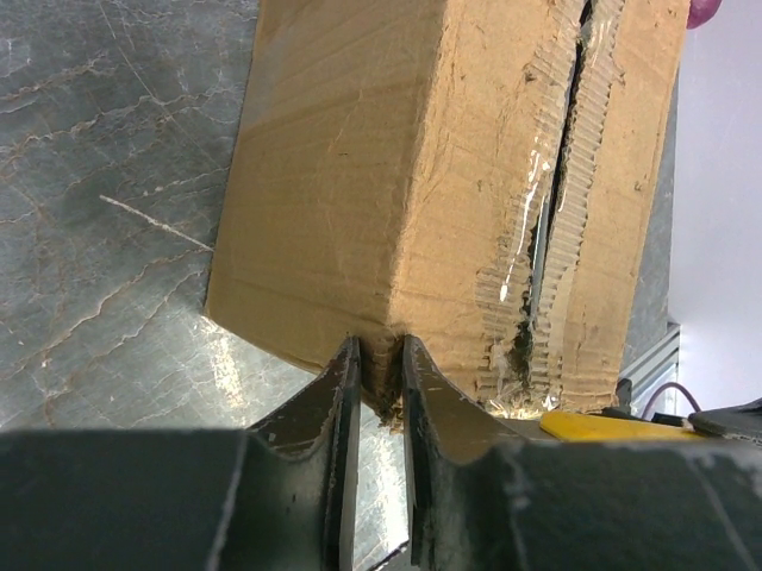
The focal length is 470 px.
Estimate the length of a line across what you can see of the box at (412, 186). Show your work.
True size ~ 21.7 cm
Endpoints: (234, 153), (644, 230)
Size in pixels = sqrt((644 - 234)**2 + (230 - 153)**2) = 417 px
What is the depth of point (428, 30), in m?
0.136
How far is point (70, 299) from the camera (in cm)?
23.0
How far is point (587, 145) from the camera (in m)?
0.191
